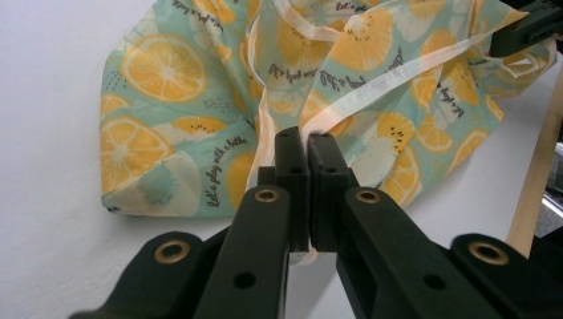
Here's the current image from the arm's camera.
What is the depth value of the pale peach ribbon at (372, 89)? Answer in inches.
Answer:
About 6.2 inches
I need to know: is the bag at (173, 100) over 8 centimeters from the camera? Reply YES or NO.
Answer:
YES
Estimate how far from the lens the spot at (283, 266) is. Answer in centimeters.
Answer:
About 5.6 centimeters
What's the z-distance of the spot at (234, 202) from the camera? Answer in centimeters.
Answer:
About 15.3 centimeters
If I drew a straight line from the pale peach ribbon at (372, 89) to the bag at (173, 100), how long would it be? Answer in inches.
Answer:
About 4.7 inches
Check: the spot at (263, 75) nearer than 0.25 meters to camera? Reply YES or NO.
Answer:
YES
